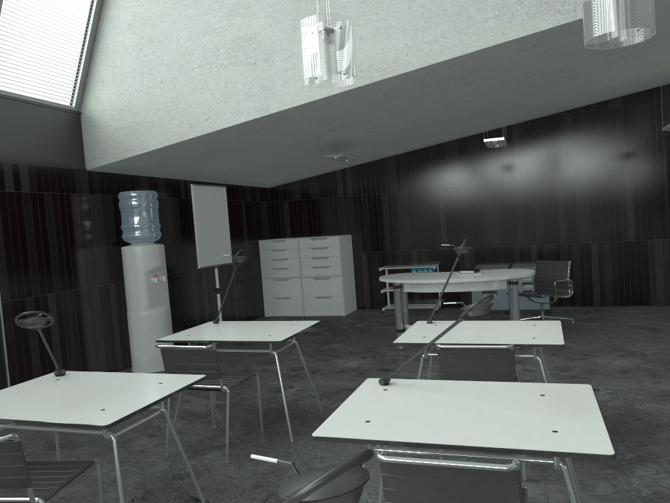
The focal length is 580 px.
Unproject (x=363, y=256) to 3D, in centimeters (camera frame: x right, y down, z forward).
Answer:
(44, 8, 887)

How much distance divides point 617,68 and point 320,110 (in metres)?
3.18

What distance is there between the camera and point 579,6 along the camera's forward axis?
13.4 feet

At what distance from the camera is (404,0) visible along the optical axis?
14.8 feet

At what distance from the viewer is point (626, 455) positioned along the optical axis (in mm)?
3134

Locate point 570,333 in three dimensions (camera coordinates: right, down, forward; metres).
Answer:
(2.57, 0.89, 6.31)

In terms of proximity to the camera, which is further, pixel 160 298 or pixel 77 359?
pixel 160 298

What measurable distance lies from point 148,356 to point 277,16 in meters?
3.37

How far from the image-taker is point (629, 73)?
6271mm

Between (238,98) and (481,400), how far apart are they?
3640 mm

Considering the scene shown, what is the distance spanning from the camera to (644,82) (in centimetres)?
698

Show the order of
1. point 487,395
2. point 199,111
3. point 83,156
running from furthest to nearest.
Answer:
point 83,156
point 199,111
point 487,395

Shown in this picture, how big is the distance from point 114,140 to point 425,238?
15.5 feet

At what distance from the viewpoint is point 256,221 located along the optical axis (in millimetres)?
8830

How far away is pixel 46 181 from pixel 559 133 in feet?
20.7

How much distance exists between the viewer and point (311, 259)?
851cm

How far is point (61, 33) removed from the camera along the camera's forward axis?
5097 millimetres

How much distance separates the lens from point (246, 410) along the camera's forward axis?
14.1 ft

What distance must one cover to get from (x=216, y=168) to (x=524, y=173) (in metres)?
4.21

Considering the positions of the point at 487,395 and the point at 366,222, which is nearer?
the point at 487,395

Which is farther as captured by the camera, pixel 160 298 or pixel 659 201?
pixel 659 201

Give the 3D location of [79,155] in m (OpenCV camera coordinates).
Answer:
(-2.39, -0.90, 5.42)

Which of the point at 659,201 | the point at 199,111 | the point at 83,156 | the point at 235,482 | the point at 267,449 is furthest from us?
the point at 659,201
